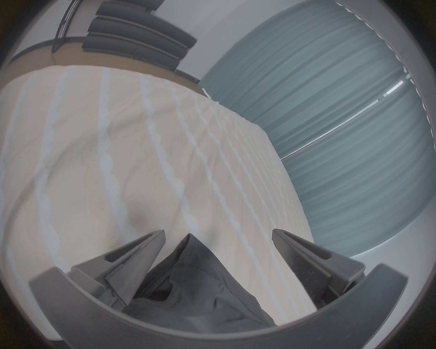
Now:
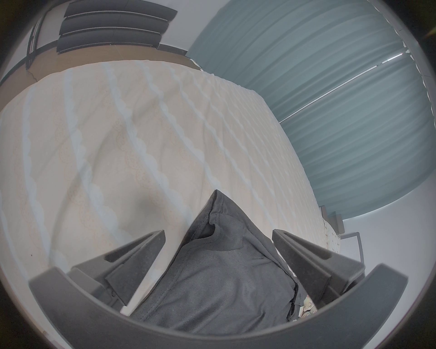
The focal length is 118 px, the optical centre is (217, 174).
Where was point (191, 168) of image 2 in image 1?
[162, 202]
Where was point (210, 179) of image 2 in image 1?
[185, 218]
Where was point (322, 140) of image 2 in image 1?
[323, 178]
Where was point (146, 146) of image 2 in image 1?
[112, 165]
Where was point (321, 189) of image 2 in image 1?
[320, 229]
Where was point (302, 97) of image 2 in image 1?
[305, 134]
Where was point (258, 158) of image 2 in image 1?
[254, 195]
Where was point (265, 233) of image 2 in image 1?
[250, 288]
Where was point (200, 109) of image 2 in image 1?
[193, 134]
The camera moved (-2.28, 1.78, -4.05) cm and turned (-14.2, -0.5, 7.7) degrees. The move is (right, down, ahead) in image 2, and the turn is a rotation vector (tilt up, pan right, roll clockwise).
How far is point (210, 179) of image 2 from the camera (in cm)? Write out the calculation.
In image 1: (185, 218)
Lens distortion: small
With the camera's turn undone = (185, 218) rotated by (14.2, 0.5, -7.7) degrees = (192, 190)
Shift in x = 192 - 210 = -18 px
Pixels from centre = 192 - 217 = -25 px
Depth = (focal length * move right - pixels from centre * move ahead) / shift = (118 * (-2.28) - (-25) * (-4.05)) / (-18) = (-269.04 - 101.25) / (-18) = -370.29 / (-18) = 20.6 cm
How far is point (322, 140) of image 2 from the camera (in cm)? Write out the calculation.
In image 1: (323, 178)
Lens distortion: too large to triangulate
Depth by eye: about 98.0 cm
